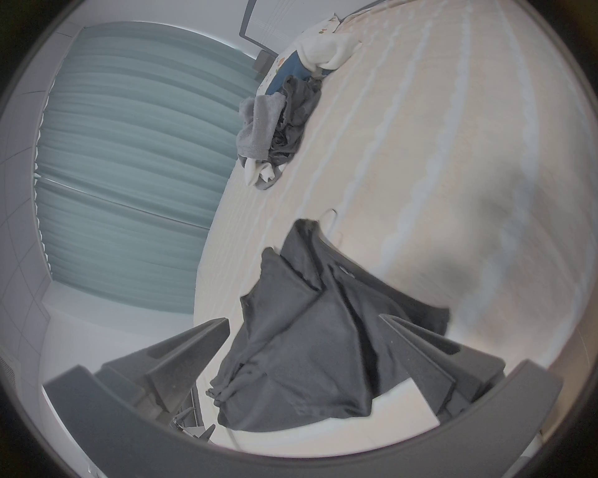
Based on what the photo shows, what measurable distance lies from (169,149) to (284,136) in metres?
1.470

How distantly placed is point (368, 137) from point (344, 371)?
25.9 cm

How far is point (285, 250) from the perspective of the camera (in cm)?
23.7

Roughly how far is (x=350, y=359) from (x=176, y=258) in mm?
2091

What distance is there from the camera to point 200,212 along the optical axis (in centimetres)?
149.6

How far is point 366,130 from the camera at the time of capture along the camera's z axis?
176mm

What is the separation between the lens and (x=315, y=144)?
26.3cm

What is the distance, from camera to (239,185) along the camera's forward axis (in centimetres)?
68.2

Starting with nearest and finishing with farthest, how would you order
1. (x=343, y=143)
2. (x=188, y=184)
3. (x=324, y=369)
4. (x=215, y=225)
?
(x=324, y=369) < (x=343, y=143) < (x=215, y=225) < (x=188, y=184)

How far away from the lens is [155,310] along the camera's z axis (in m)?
1.768

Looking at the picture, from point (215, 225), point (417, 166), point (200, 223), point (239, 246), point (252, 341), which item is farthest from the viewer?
point (200, 223)

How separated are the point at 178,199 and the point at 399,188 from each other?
176.5 centimetres

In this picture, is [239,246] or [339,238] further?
[239,246]

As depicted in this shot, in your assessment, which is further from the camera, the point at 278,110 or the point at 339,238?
the point at 278,110

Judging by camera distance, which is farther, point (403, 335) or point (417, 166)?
point (417, 166)

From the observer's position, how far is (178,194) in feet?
4.265

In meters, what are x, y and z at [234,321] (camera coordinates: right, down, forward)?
(-0.161, 0.206, 0.361)

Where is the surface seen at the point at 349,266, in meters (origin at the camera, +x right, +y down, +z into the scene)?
(0.050, 0.026, 0.152)

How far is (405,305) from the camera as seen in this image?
0.103 metres

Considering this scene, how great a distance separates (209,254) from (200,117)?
1199mm

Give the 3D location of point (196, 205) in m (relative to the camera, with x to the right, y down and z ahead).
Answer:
(-1.026, -0.341, 1.439)

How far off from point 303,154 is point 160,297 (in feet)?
8.456

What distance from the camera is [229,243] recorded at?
0.554m
